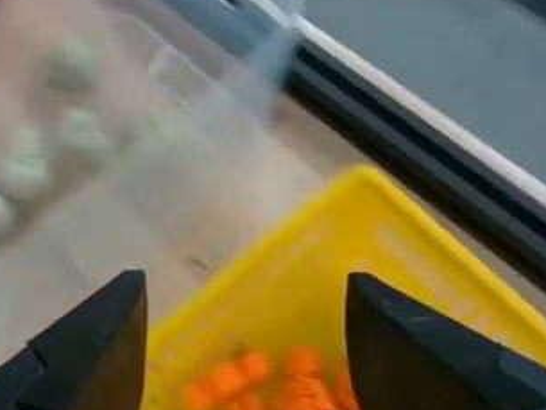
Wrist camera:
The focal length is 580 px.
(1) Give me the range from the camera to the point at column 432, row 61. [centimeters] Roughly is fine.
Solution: ~140 centimeters
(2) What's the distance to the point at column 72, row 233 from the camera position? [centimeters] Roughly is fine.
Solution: ~25 centimeters
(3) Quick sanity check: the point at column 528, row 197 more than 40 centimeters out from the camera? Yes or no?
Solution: no
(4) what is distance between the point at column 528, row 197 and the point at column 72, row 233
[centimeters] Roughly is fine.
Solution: ~19 centimeters
